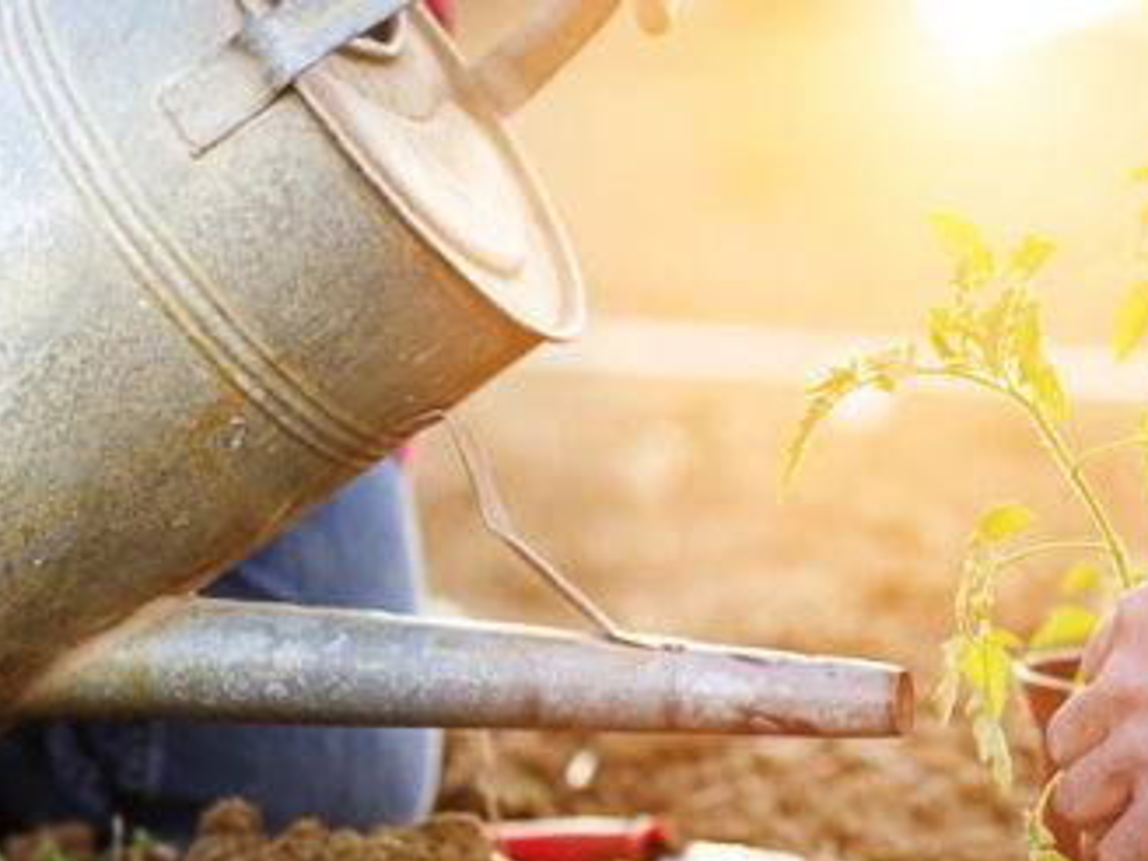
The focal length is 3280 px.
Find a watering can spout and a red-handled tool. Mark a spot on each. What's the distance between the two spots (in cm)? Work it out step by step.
Watering can spout: pixel (456, 677), depth ≈ 119.7 cm
Red-handled tool: pixel (694, 859), depth ≈ 147.9 cm
Gap across the image ≈ 12.1 cm
Depth gap = 147.9 - 119.7 = 28.2 cm
Distance = √(gap across the image² + depth gap²) = √(12.1² + 28.2²) = 30.7 cm
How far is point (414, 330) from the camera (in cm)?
114.4
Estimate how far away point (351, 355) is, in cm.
114.1
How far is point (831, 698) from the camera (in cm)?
117.0
